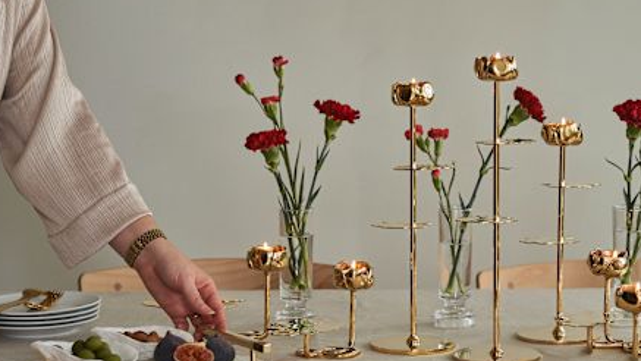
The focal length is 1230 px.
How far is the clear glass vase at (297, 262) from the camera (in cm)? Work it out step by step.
Edges: (287, 216), (284, 325)
True size ≈ 17.0 cm
Size in pixels = √((287 - 284)² + (325 - 216)²) = 109 px
Depth = focal length × true size / size in pixels = 1230 × 17.0 / 109 = 191.8 cm
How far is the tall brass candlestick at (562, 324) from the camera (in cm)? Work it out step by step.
Edges: (575, 121), (553, 346)
True size ≈ 33.6 cm
Size in pixels = √((575 - 553)² + (346 - 121)²) = 226 px
Depth = focal length × true size / size in pixels = 1230 × 33.6 / 226 = 182.9 cm
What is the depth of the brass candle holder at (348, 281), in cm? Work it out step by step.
Edges: (345, 260), (326, 359)
True size ≈ 14.0 cm
Size in pixels = √((345 - 326)² + (359 - 260)²) = 101 px
Depth = focal length × true size / size in pixels = 1230 × 14.0 / 101 = 170.5 cm
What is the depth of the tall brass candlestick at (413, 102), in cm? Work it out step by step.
Edges: (413, 78), (411, 356)
True size ≈ 39.8 cm
Size in pixels = √((413 - 411)² + (356 - 78)²) = 278 px
Depth = focal length × true size / size in pixels = 1230 × 39.8 / 278 = 176.1 cm
